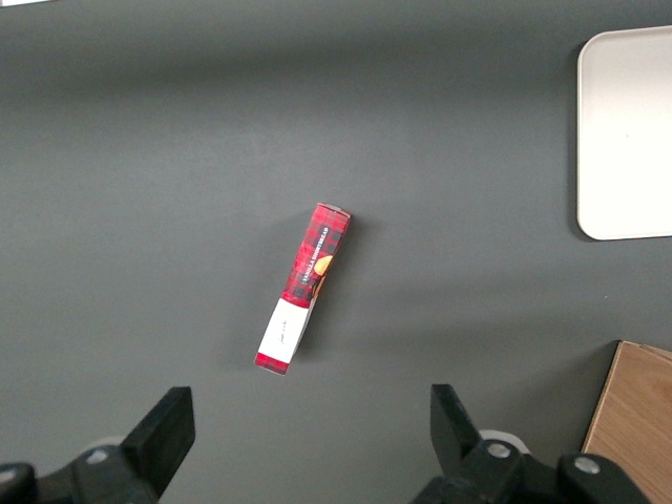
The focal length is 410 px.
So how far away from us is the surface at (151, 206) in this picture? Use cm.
Looks like 56.3 cm.
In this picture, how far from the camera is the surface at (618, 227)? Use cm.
That's 54.6 cm.
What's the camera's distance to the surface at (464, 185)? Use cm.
Depth: 54.5 cm.
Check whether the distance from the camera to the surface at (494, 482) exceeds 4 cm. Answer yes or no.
Yes
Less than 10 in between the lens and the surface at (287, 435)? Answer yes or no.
No
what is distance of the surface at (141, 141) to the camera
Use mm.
About 553 mm.
